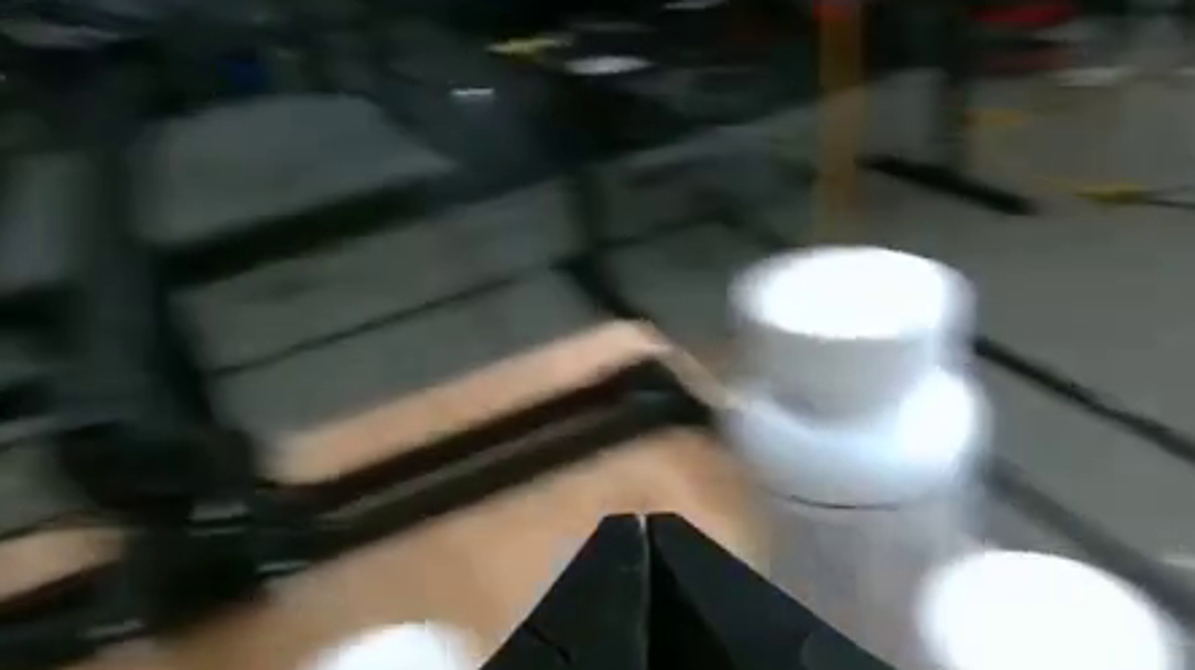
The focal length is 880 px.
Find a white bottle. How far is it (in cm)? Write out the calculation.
Location: (857, 415)
Edges: (737, 451), (979, 461)
Span in pixels = √((979 - 737)² + (461 - 451)²) = 242 px
Real span ≈ 6.0 cm
Depth = focal length · real span / span in pixels = 880 · 6.0 / 242 = 21.8 cm
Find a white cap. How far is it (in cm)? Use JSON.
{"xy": [851, 313], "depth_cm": 21.2}
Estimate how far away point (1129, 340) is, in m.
2.121
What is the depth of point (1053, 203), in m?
2.822
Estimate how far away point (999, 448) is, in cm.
191.6
